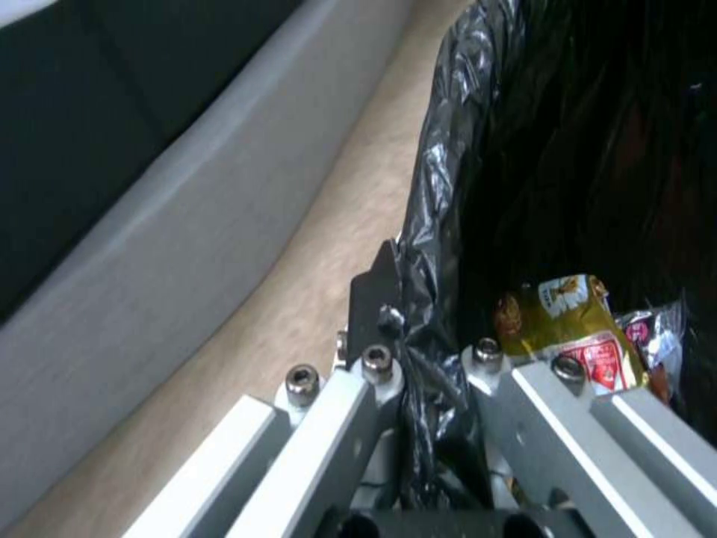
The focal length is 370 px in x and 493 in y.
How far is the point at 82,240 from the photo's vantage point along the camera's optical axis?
349 millimetres

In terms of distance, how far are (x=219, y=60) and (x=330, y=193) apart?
227 millimetres

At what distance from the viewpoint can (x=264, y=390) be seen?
0.454 m

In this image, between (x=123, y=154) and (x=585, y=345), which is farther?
(x=123, y=154)

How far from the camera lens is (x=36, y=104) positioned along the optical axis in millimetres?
298

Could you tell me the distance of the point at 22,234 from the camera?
0.308m

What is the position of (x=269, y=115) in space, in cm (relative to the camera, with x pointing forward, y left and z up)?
(45.1, 10.7, 14.9)

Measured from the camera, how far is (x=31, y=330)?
339mm

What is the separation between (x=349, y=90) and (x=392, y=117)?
0.090 meters

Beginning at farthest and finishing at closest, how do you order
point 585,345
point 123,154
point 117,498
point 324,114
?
point 324,114 > point 117,498 > point 123,154 > point 585,345

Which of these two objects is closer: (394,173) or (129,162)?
(129,162)

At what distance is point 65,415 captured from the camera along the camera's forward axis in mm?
415

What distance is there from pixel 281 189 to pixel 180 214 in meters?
0.148

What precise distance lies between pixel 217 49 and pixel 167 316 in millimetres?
241

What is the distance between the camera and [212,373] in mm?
484

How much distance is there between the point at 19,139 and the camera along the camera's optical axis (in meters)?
0.294

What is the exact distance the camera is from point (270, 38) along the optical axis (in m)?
0.458

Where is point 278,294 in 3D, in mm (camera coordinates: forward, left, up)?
(519, 110, -19)

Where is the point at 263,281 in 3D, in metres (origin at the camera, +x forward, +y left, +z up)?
(0.536, 0.136, -0.005)

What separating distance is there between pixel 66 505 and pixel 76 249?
0.873 ft

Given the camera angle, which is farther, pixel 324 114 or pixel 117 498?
pixel 324 114

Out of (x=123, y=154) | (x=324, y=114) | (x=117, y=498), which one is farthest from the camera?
(x=324, y=114)

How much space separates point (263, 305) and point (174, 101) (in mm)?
223
